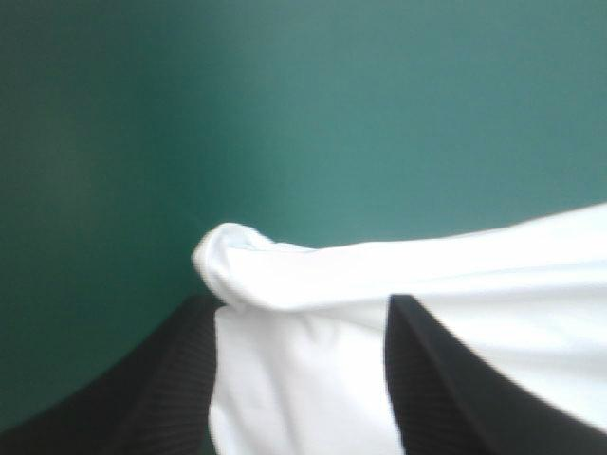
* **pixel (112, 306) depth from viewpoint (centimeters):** 30.9
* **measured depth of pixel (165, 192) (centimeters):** 32.3
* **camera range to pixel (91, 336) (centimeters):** 30.6
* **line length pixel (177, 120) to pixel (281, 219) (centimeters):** 10.4
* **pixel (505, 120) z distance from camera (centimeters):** 31.8
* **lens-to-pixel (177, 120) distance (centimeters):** 33.4
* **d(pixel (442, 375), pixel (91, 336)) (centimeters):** 28.2
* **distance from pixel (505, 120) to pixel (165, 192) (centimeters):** 23.5
